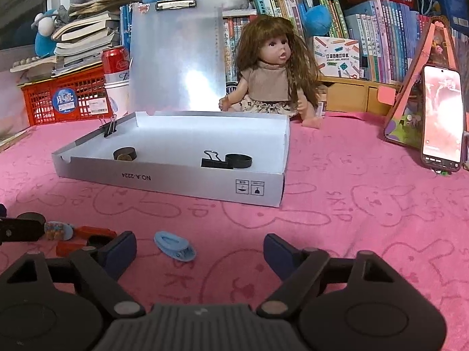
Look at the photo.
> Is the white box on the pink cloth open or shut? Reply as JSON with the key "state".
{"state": "open"}
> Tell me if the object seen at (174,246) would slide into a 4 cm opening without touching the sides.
Yes
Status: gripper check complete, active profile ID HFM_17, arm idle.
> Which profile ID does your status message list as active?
The active profile ID is HFM_17.
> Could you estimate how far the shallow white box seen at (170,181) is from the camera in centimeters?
From where the picture was taken, the shallow white box seen at (170,181) is about 26 cm away.
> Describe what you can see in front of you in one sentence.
A table with a pink cloth holds a shallow white box with some small black items in it, with a long-haired doll, a phone, a red basket and rows of books behind or beside it.
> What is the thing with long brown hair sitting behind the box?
A doll
